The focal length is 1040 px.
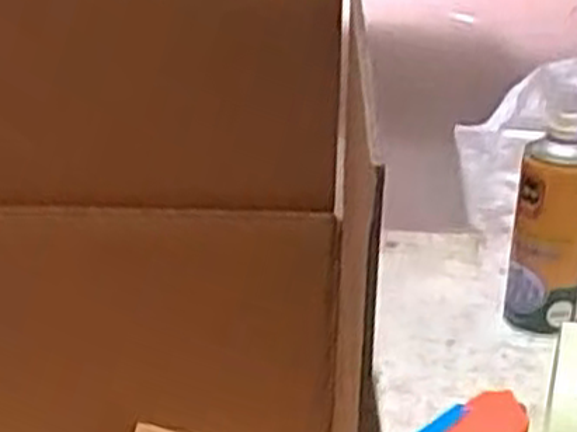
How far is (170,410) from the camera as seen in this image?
1135 mm

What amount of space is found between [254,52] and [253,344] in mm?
312

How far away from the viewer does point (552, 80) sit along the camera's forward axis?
120.9 cm

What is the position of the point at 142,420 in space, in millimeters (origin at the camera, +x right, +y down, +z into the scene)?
(-161, 225, 1145)

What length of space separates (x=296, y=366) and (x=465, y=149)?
0.286m

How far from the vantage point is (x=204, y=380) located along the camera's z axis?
1.118 meters

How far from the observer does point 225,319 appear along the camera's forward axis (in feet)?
3.547

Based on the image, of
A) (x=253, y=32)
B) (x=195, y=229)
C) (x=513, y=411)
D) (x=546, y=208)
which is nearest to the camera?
(x=513, y=411)

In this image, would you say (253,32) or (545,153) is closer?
(545,153)

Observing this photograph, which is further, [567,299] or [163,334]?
[163,334]

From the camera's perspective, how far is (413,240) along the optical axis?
3.486ft

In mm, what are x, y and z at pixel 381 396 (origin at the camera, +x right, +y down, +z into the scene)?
(73, 141, 811)

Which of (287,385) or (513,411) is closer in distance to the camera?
(513,411)

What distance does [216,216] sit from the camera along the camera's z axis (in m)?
1.036

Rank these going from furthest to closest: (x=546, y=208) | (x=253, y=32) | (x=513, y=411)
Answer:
(x=253, y=32)
(x=546, y=208)
(x=513, y=411)

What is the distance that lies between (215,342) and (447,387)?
13.59 inches

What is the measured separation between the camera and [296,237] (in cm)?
101.3

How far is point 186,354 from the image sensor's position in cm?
111.3

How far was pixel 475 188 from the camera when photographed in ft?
3.640

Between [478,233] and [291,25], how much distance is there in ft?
1.088

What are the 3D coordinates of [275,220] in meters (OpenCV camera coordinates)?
(-0.012, 0.005, 1.012)

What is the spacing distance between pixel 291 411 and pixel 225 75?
14.33 inches

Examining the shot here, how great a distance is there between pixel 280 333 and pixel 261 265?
79 millimetres
